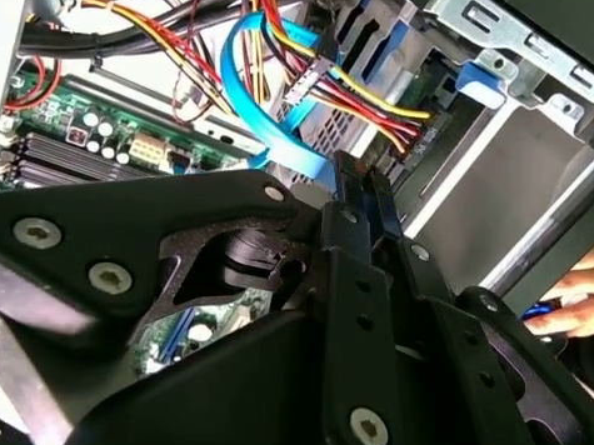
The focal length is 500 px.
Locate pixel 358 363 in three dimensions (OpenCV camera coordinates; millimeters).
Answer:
(9, 21, 74)

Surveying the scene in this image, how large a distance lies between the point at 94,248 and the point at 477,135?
15.3 centimetres

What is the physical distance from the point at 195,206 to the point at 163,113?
236mm

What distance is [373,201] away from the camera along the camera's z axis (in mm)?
143

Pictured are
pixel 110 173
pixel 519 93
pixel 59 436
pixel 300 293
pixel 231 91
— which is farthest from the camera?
pixel 110 173

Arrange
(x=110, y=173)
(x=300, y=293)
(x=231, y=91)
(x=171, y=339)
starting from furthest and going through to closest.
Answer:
(x=171, y=339), (x=110, y=173), (x=231, y=91), (x=300, y=293)

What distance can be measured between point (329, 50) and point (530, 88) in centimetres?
8.2

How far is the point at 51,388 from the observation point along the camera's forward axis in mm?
66

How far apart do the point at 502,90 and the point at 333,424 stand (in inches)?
5.74

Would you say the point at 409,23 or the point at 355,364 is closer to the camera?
the point at 355,364

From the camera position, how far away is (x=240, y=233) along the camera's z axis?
0.107 metres

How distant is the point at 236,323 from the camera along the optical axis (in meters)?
0.406

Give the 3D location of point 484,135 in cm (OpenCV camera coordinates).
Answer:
(7.1, -3.3, 18.5)

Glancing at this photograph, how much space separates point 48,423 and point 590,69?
17.7 centimetres

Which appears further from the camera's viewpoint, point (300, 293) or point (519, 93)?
point (519, 93)

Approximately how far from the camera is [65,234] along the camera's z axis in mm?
75

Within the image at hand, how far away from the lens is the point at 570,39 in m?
0.146

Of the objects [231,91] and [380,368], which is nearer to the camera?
[380,368]

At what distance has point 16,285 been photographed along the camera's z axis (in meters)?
0.067

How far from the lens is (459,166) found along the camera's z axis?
0.191 m

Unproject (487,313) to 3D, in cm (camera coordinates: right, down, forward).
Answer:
(4.4, 2.1, 11.4)

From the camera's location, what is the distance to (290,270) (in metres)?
0.116

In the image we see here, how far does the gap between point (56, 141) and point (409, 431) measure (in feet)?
0.952
